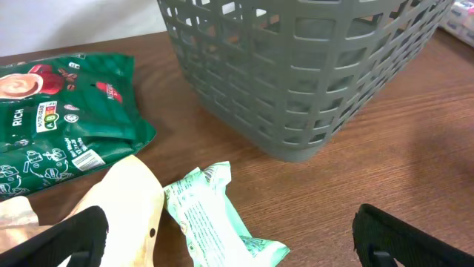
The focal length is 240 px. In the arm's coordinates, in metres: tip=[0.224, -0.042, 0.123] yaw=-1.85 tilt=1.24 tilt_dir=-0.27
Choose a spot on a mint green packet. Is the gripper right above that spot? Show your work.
Mint green packet: at (215, 215)
Where the gripper would land: below the picture
Gap right in the picture ≈ -0.020 m
Gap up in the picture ≈ 0.046 m
Picture right, in the arm's axes = (cos(yaw), sin(yaw)) = (cos(-1.85), sin(-1.85)) = (-0.276, -0.961)
Picture up, in the arm's axes = (-sin(yaw), cos(yaw)) = (0.961, -0.276)
Move = gap right · picture right + gap up · picture up = -0.020 · (-0.276, -0.961) + 0.046 · (0.961, -0.276) = (0.050, 0.007) m
Goal = tip + move = (0.224, -0.042) + (0.050, 0.007) = (0.274, -0.035) m
Length of the move = √(0.050² + 0.007²) = 0.050 m
Lined up (within 0.02 m)? 0.050 ≥ 0.02, so no
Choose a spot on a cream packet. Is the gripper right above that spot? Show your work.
Cream packet: at (127, 204)
Where the gripper would land: below the picture
Gap right in the picture ≈ -0.100 m
Gap up in the picture ≈ 0.061 m
Picture right, in the arm's axes = (cos(yaw), sin(yaw)) = (cos(-1.85), sin(-1.85)) = (-0.276, -0.961)
Picture up, in the arm's axes = (-sin(yaw), cos(yaw)) = (0.961, -0.276)
Move = gap right · picture right + gap up · picture up = -0.100 · (-0.276, -0.961) + 0.061 · (0.961, -0.276) = (0.086, 0.079) m
Goal = tip + move = (0.224, -0.042) + (0.086, 0.079) = (0.310, 0.037) m
Length of the move = √(0.086² + 0.079²) = 0.117 m
Lined up (within 0.02 m)? 0.117 ≥ 0.02, so no
